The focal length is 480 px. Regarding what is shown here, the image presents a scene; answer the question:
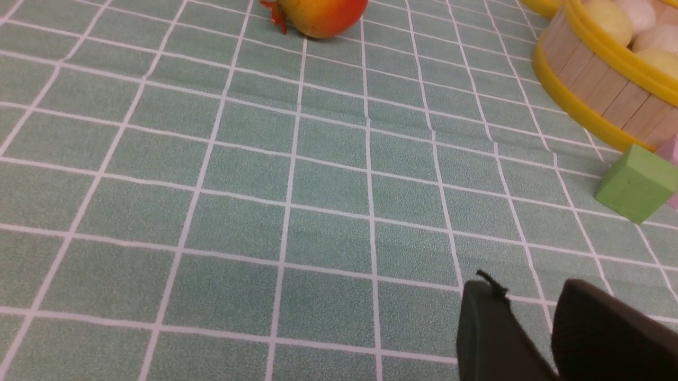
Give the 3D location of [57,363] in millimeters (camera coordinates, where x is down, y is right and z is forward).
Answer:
(61, -104, 176)

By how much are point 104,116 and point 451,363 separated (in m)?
0.223

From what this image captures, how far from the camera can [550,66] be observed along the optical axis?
1.395ft

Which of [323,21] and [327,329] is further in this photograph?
[323,21]

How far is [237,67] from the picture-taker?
0.329 metres

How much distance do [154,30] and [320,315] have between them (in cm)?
23.8

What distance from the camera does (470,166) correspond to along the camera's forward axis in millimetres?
322

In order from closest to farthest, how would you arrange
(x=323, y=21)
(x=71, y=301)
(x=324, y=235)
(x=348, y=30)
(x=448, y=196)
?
(x=71, y=301) → (x=324, y=235) → (x=448, y=196) → (x=323, y=21) → (x=348, y=30)

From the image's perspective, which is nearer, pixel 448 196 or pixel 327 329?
pixel 327 329

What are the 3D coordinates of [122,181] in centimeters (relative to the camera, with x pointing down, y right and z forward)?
(-0.7, -10.9, 24.0)

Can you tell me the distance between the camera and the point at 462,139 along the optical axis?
1.119 feet

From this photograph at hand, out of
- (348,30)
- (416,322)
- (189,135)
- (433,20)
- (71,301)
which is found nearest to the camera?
(71,301)

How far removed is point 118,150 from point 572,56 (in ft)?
1.164

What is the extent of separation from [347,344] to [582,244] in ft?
0.571

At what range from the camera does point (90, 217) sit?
0.725 ft

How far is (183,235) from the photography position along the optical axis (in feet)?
0.745

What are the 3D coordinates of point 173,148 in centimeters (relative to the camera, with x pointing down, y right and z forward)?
(-2.6, -9.2, 26.3)

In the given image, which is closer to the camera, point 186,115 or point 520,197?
point 186,115

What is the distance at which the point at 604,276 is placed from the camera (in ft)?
0.930

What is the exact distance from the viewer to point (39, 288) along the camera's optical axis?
0.634 ft

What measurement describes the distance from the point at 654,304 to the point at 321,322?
20.1 centimetres

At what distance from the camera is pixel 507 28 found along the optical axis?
49.9 centimetres

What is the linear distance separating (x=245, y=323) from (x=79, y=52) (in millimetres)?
209
